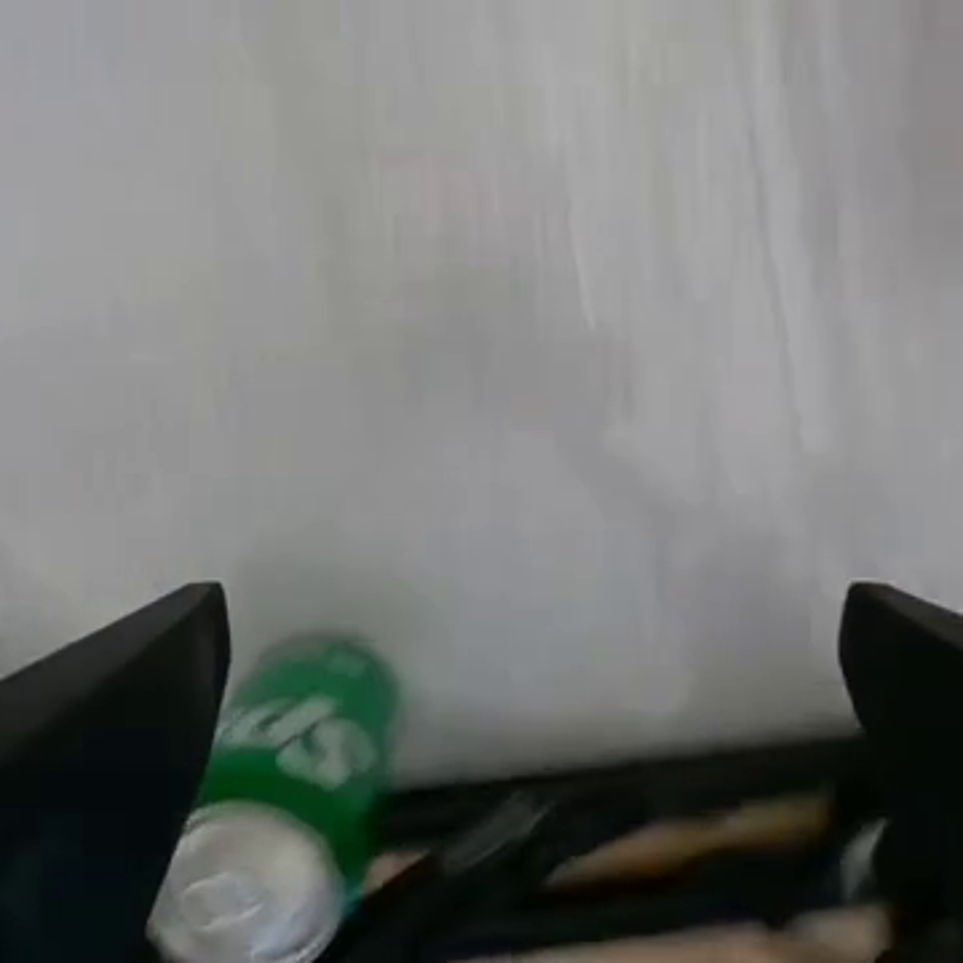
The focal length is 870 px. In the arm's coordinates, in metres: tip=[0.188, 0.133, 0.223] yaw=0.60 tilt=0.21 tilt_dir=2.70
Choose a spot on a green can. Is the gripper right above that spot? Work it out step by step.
Green can: pixel (274, 851)
Where the gripper would land: (549, 423)
Error right in the picture ≈ -0.073 m
Error up in the picture ≈ -0.106 m
Picture right, in the arm's axes = (cos(yaw), sin(yaw)) = (cos(0.60), sin(0.60)) = (0.825, 0.565)
Picture up, in the arm's axes = (-sin(yaw), cos(yaw)) = (-0.565, 0.825)
Move = error right * picture right + error up * picture up = -0.073 * (0.825, 0.565) + (-0.106) * (-0.565, 0.825) = (0.000, -0.129) m
Target = tip + move = (0.188, 0.133) + (0.000, -0.129) = (0.188, 0.004) m
Length of the move = sqrt(0.000^2 + (-0.129)^2) = 0.129 m
Lined up (within 0.02 m)? 0.129 >= 0.02, so no
